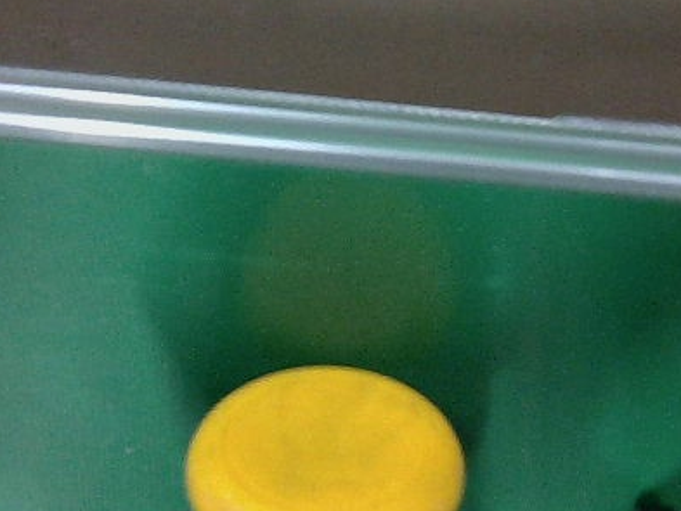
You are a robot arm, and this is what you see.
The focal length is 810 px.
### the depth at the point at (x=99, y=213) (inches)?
4.7

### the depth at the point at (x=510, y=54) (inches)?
6.7

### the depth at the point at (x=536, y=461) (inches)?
5.4

